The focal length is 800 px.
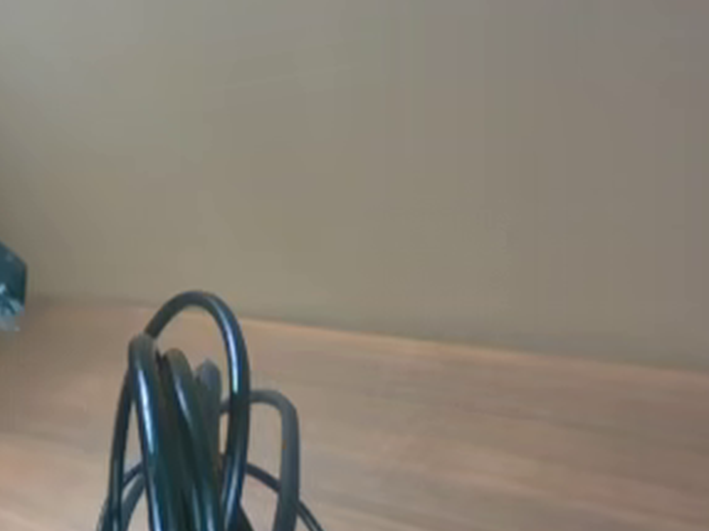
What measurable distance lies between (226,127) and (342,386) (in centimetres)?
27.9

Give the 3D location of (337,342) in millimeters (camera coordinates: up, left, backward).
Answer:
(-77, 20, -813)

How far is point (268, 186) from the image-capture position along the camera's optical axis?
2.640 ft

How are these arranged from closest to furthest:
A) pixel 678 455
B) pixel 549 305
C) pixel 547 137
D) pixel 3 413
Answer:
1. pixel 678 455
2. pixel 547 137
3. pixel 549 305
4. pixel 3 413

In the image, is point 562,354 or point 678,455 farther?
point 562,354

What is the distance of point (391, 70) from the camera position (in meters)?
0.691

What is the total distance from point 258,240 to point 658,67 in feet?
1.318

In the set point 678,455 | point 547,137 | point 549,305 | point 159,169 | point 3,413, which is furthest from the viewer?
point 159,169

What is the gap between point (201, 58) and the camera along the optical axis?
2.522 ft

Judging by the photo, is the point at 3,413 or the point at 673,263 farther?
the point at 3,413

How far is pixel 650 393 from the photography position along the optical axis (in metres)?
0.663

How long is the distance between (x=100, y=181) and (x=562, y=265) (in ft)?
1.699

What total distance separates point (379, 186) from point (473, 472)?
271mm

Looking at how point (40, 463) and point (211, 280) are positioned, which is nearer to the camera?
point (40, 463)

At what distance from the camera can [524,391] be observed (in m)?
0.691

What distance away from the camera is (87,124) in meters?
0.880

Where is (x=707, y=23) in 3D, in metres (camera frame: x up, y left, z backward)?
(0.157, -0.224, -0.581)

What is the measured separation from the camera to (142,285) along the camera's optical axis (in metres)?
0.962

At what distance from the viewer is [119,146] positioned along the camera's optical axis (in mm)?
871

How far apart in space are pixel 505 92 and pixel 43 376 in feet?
1.840

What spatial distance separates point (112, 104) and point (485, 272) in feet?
1.409

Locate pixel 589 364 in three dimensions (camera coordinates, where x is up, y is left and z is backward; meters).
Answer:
(-0.083, -0.189, -0.709)

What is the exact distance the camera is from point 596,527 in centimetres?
54.5
